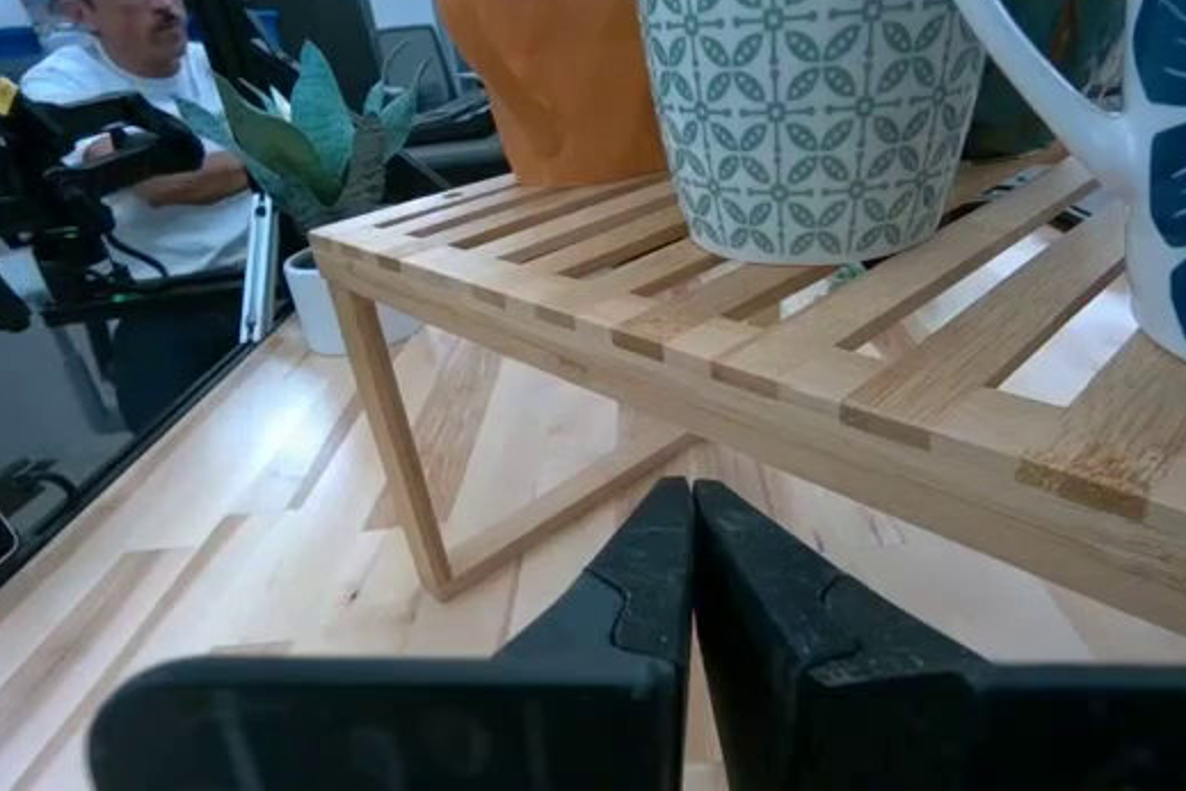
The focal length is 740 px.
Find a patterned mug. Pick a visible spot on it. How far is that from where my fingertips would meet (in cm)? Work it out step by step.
Where the fingertips would meet: at (697, 509), depth ≈ 10.9 cm
Patterned mug: at (812, 60), depth ≈ 14.7 cm
Ahead = object depth − fingertip depth = 14.7 − 10.9 = 3.8 cm
Right of the fingertips ≈ 2.7 cm
Down from the fingertips ≈ -8.3 cm
Total distance = √(ahead² + right² + down²) = √(3.8² + 2.7² + (-8.3)²) = 9.5 cm
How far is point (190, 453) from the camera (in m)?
0.509
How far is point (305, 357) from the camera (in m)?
0.646
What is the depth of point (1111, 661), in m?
0.256
